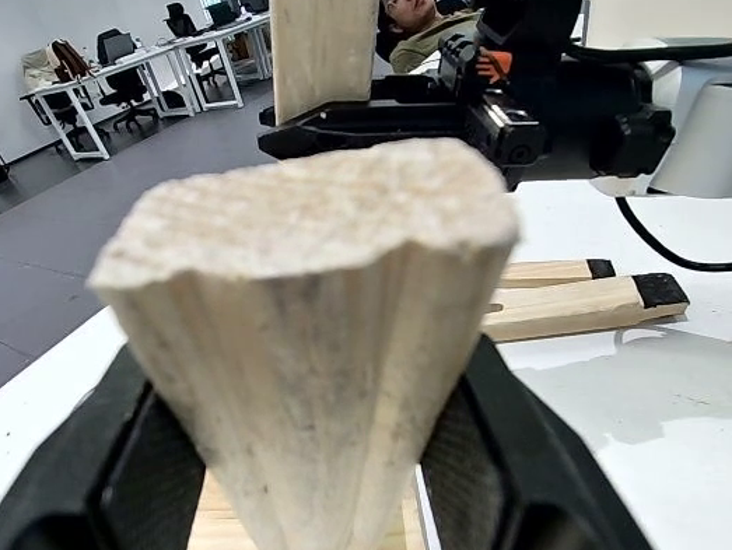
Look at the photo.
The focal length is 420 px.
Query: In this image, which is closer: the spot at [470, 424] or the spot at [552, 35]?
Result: The spot at [470, 424].
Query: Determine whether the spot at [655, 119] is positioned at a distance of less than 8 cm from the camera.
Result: No.
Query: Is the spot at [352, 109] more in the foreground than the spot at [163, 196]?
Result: No.
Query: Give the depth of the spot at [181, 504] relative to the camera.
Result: 6.8 cm.
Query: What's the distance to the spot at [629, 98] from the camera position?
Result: 19.1 cm.
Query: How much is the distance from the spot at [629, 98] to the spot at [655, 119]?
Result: 1.4 cm.
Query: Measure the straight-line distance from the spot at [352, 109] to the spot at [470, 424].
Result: 15.2 cm.
